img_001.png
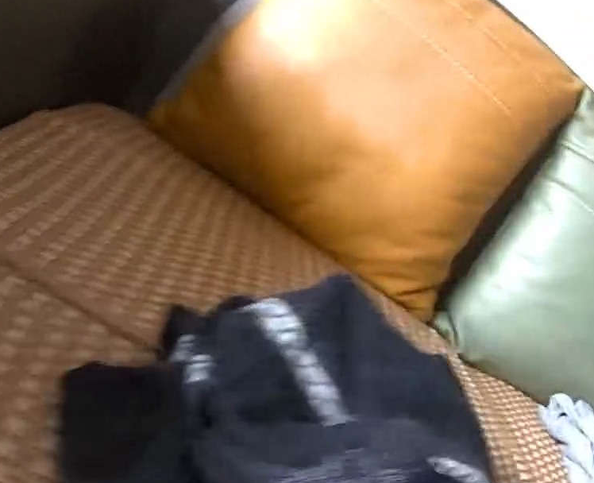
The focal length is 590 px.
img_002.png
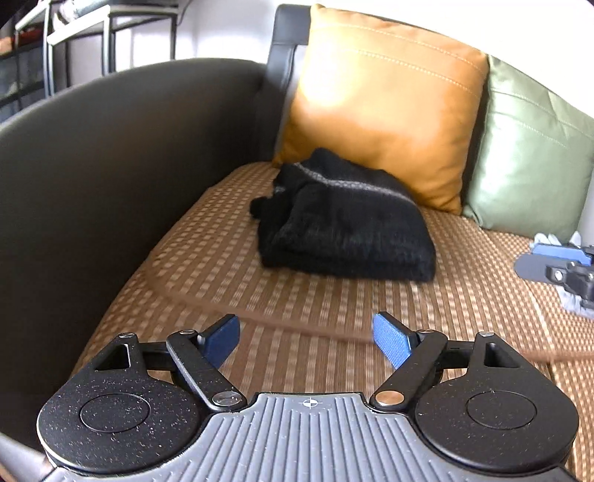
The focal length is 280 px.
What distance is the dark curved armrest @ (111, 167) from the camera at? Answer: 26.4 cm
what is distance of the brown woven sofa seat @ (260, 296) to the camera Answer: 28.9 cm
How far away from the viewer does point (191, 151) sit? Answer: 41.5 cm
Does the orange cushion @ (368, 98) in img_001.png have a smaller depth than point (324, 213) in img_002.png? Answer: No
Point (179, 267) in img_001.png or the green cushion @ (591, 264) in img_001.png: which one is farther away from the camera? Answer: The green cushion @ (591, 264) in img_001.png
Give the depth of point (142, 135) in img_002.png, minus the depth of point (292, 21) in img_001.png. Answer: -36.8 cm
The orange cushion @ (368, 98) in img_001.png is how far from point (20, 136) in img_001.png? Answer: 38.0 cm
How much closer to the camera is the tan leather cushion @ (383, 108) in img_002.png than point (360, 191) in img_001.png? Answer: 22.8 cm
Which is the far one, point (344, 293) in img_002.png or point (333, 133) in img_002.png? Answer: Point (333, 133) in img_002.png
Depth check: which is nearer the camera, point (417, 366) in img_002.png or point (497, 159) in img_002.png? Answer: Point (417, 366) in img_002.png
